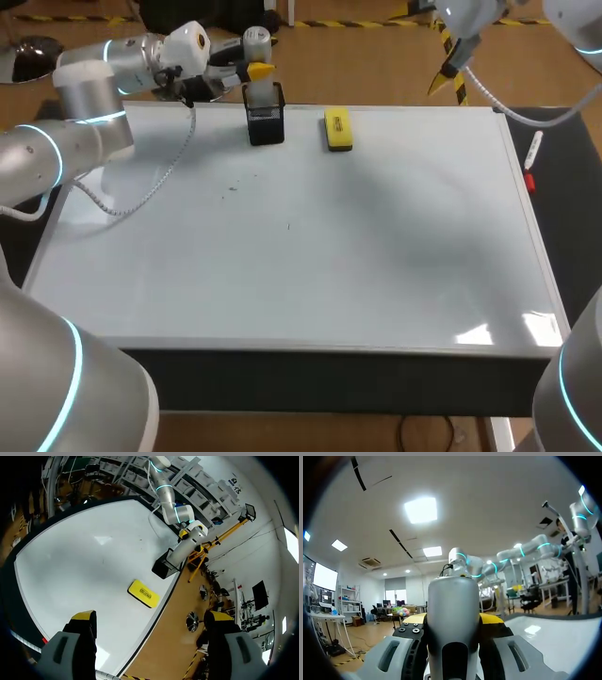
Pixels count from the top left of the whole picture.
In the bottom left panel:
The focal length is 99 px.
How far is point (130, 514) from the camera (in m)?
0.508
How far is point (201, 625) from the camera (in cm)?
154.3
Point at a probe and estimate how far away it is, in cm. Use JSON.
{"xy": [186, 547], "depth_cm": 29.2}
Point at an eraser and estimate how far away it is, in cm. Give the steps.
Pixel: (143, 593)
Edge pixels: (131, 584), (157, 604)
Size in the image = √((157 - 131)² + (604 - 584)²) = 33 px
Physical size ≈ 11.3 cm
Distance = focal length × physical size / size in the image = 99 × 11.3 / 33 = 33.9 cm
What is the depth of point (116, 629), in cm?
24.2
